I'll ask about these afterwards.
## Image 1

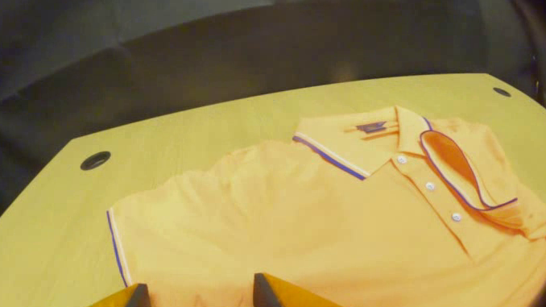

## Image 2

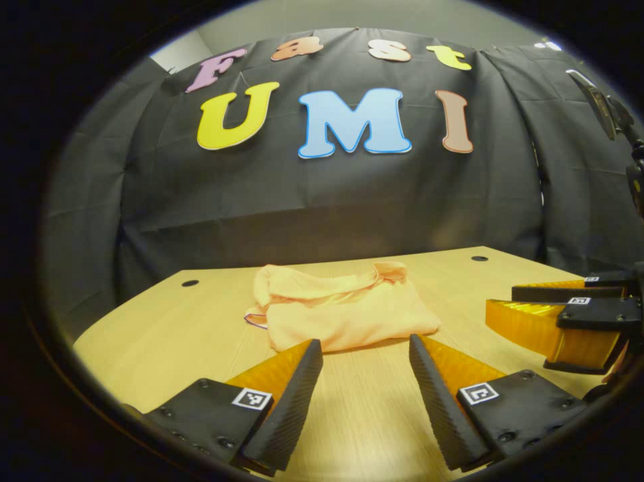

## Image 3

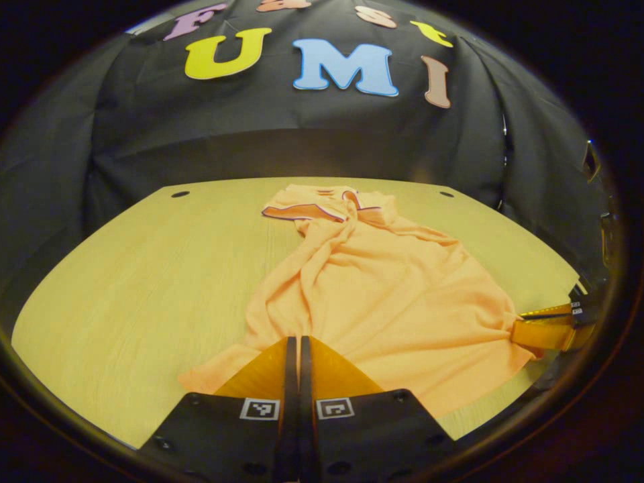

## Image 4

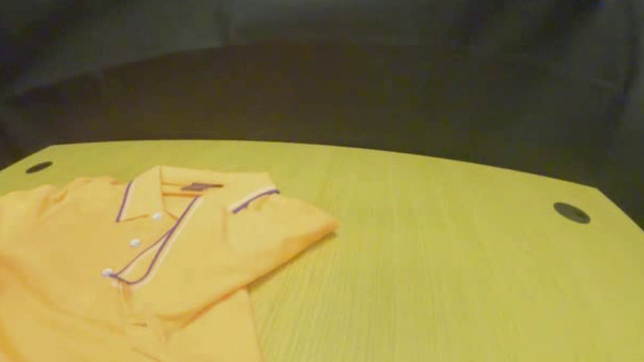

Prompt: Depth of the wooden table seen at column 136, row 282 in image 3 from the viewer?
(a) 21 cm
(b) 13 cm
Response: (a) 21 cm

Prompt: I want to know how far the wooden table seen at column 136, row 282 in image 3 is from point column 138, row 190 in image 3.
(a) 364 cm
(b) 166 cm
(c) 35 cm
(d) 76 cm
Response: (d) 76 cm

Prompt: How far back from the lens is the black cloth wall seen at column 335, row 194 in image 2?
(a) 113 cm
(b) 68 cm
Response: (b) 68 cm

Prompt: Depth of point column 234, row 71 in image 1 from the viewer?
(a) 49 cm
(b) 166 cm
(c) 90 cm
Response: (a) 49 cm

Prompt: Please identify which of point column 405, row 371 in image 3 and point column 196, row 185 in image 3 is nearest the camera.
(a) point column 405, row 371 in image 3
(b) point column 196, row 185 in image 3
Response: (a) point column 405, row 371 in image 3

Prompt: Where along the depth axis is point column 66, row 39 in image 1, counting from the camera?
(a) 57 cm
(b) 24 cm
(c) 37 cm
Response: (c) 37 cm

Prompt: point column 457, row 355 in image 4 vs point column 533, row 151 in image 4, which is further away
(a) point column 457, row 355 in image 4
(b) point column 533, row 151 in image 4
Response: (b) point column 533, row 151 in image 4

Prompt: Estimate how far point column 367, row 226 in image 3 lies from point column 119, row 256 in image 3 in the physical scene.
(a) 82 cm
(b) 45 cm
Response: (b) 45 cm

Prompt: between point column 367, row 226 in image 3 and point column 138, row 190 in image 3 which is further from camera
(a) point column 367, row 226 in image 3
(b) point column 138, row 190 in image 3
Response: (b) point column 138, row 190 in image 3

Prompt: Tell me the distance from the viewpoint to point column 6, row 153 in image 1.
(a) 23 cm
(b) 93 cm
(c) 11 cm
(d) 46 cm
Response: (d) 46 cm

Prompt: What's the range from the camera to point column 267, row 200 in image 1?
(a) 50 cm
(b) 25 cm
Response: (b) 25 cm

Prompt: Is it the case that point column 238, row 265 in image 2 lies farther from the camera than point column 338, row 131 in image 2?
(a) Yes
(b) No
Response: (a) Yes

